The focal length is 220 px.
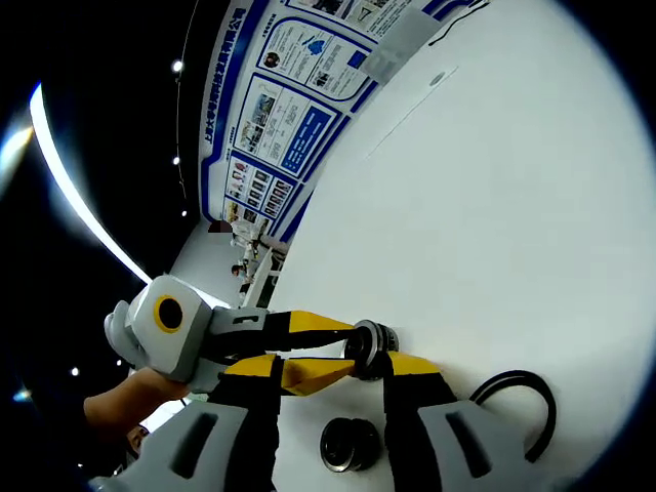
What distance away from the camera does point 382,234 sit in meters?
0.220

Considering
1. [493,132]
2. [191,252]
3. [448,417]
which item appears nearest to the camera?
[448,417]

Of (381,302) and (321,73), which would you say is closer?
(381,302)

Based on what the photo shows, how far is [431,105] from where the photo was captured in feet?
0.788

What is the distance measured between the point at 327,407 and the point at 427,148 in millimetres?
282

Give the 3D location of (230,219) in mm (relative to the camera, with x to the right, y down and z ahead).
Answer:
(-2041, -680, 3969)

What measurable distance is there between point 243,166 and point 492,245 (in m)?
3.257

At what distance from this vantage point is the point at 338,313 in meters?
0.227

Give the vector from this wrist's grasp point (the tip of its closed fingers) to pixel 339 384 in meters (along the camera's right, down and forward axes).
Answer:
(0.002, 0.050, 0.036)

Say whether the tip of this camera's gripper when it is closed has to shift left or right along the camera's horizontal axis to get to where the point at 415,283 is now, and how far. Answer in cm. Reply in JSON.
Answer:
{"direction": "right", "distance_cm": 5.5}

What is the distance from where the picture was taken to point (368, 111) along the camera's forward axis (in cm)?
74.1

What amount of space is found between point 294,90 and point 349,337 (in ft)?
7.778

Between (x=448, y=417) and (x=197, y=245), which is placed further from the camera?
(x=197, y=245)

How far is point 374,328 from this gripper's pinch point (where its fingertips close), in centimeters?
2.8

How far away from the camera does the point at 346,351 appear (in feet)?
0.472

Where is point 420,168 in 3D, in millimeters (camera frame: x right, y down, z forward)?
(93, -90, 203)

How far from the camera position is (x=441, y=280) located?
0.403 ft

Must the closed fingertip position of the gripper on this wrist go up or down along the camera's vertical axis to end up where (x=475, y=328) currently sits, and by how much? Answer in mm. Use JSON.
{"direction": "up", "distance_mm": 25}

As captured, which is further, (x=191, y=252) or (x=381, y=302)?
(x=191, y=252)

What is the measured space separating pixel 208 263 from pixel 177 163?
223.1 centimetres

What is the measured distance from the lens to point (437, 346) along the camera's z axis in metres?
0.102

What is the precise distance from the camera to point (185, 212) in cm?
343.1

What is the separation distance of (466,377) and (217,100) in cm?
297.4

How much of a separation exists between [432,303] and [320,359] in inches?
3.09

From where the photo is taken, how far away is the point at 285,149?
2425 mm

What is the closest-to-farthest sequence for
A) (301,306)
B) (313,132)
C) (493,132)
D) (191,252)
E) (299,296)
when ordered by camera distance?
1. (493,132)
2. (301,306)
3. (299,296)
4. (313,132)
5. (191,252)

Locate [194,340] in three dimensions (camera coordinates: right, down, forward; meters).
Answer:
(-0.106, 0.067, 0.133)
